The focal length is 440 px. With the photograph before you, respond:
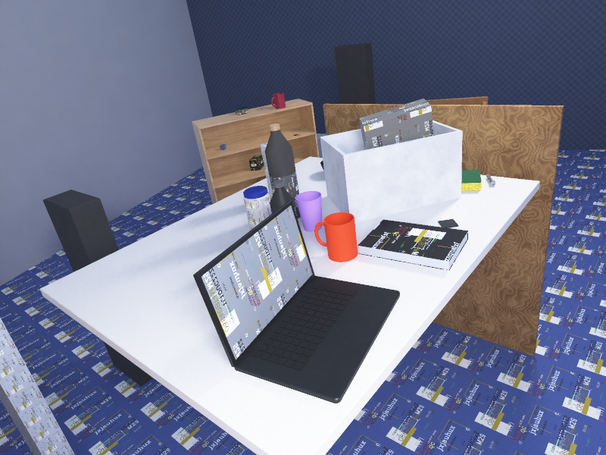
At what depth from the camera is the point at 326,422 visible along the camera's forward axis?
71.2 centimetres

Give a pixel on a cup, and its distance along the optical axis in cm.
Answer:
(310, 209), 130.4 cm

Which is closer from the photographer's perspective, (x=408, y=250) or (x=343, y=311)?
(x=343, y=311)

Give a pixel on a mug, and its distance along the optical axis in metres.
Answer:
(339, 236), 1.126 metres

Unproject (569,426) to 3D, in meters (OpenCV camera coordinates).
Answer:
(0.976, 0.729, 1.598)

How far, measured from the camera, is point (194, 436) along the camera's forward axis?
179.2 cm

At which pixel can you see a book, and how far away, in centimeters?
(414,243), 113.8 centimeters

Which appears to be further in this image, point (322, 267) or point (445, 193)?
point (445, 193)

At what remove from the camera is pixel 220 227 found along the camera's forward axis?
1472mm

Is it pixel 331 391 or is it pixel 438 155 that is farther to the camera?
pixel 438 155

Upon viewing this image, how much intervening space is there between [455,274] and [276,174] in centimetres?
62.4

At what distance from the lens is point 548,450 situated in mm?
1529

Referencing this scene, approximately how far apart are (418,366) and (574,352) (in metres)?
0.677

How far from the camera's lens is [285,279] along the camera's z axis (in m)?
0.993

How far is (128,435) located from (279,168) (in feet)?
4.400

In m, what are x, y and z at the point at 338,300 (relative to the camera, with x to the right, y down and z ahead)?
(0.081, 0.165, 0.984)

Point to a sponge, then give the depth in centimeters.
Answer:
[470,180], 144.4 centimeters

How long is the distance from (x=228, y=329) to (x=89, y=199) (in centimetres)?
121.4

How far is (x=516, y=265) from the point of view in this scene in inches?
70.59

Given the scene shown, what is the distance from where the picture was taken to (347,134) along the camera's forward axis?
4.941ft

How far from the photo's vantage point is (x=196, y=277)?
0.774m
